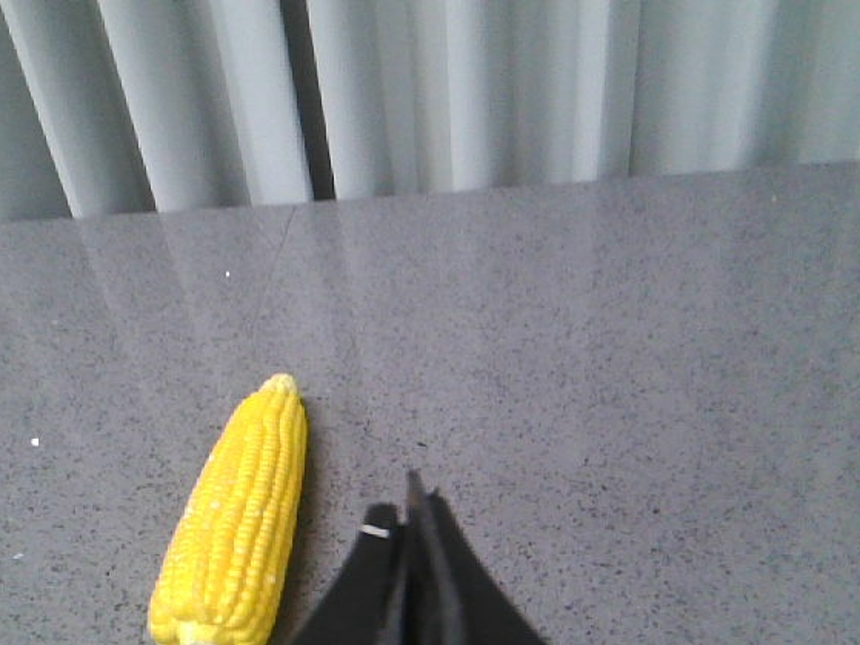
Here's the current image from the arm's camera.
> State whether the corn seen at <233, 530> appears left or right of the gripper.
Left
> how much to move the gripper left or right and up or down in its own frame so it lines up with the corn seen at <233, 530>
Left by 73 mm, down by 112 mm
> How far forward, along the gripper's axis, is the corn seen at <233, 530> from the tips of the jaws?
Roughly 175 mm
